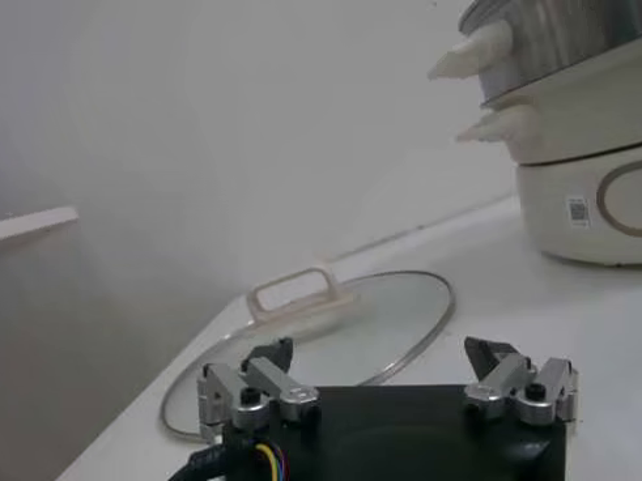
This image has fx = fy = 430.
the steamer near (641, 144) ↔ pixel (527, 349) distance ... 14.6 centimeters
extra camera distance pixel (107, 246) compared to the steamer near (641, 144) ... 55.4 centimeters
pixel (590, 133) to pixel (237, 209) dist ... 58.5 centimeters
pixel (18, 307) camera depth ... 85.3 centimeters
